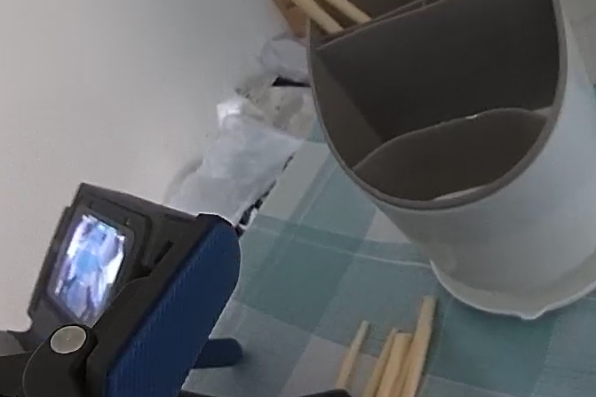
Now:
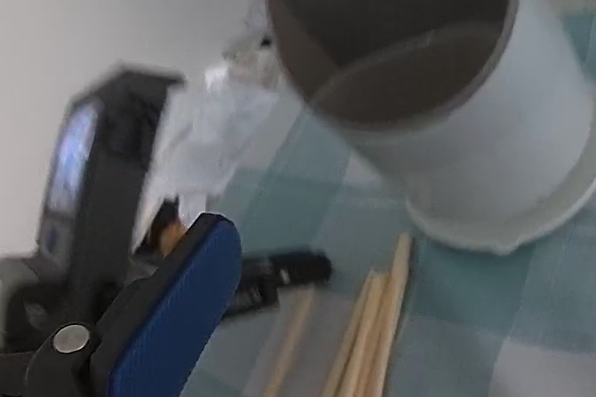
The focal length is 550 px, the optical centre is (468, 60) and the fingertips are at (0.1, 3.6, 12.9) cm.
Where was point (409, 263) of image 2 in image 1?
[432, 324]
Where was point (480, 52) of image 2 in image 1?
[526, 136]
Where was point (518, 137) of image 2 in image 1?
[555, 214]
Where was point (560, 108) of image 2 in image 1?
[595, 186]
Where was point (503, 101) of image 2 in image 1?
[543, 180]
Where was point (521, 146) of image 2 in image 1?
[556, 221]
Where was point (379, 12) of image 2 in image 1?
[422, 84]
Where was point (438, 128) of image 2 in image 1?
[478, 204]
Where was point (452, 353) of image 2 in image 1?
out of view
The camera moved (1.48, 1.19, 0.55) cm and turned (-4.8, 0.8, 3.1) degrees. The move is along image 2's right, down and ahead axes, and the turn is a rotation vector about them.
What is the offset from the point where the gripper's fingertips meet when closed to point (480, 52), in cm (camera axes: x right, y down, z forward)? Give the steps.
In image 1: (526, 136)
Lens distortion: small
Without the rotation = (526, 136) rotated by (4.8, -0.8, -3.1) degrees = (521, 86)
Shift in x = 521 − 480 = 41 px
Pixels from centre = 521 − 468 = 53 px
Depth = (focal length × move right − pixels from centre × move ahead) / shift = (550 × 1.48 − 53 × 0.55) / 41 = (814 − 29.15) / 41 = 784.85 / 41 = 19.1 cm
Right of the camera = (x − centre x) × depth / focal length = (480 − 468) × 19.1 / 550 = 0.4 cm
Down from the camera = (y − centre y) × depth / focal length = (52 − 60) × 19.1 / 550 = -0.3 cm
From the fingertips = (right, down, depth) − fingertips = (0.4, -0.3, 19.1) − (0.1, 3.6, 12.9) = (0.3, -3.9, 6.2) cm
Would the fingertips close on that exact spot? no
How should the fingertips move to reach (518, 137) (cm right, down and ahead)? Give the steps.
In image 1: (555, 214)
Lens distortion: too large to triangulate
Estimated depth ≈ 20.7 cm
Right of the camera = (x − centre x) × depth / focal length = (518 − 468) × 20.7 / 550 = 1.9 cm
Down from the camera = (y − centre y) × depth / focal length = (137 − 60) × 20.7 / 550 = 2.9 cm
From the fingertips = (right, down, depth) − fingertips = (1.9, 2.9, 20.7) − (0.1, 3.6, 12.9) = (1.8, -0.7, 7.8) cm
Would the fingertips close on that exact spot? no
